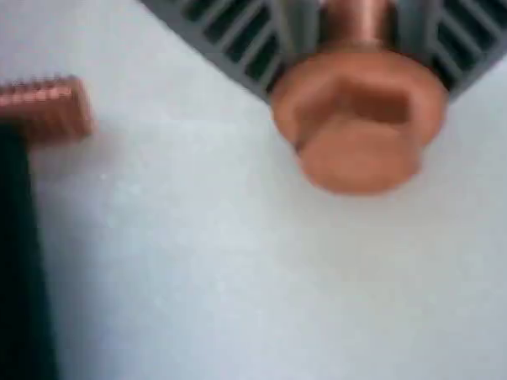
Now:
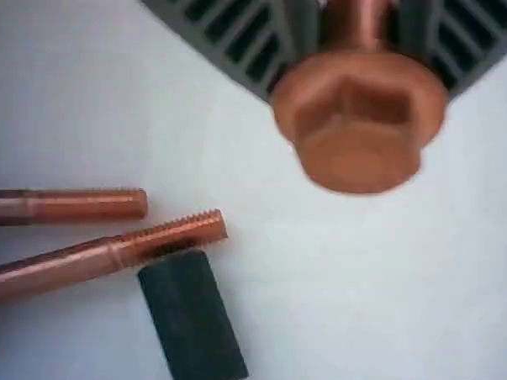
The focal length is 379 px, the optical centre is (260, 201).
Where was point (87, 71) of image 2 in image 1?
out of view
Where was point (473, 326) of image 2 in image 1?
out of view
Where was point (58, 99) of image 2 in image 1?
out of view
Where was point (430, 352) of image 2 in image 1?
out of view
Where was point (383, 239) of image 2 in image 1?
[460, 273]
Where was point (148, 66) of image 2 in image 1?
out of view
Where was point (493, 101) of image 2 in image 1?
out of view
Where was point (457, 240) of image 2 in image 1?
out of view
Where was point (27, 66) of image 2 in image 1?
out of view
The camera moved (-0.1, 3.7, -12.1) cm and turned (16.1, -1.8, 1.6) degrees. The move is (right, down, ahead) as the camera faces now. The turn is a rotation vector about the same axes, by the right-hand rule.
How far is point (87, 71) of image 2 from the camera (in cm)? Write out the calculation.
In image 1: out of view, so can't triangulate
Estimated depth ≈ 23.4 cm
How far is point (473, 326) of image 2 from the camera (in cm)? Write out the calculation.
In image 1: out of view, so can't triangulate
Estimated depth ≈ 25.1 cm
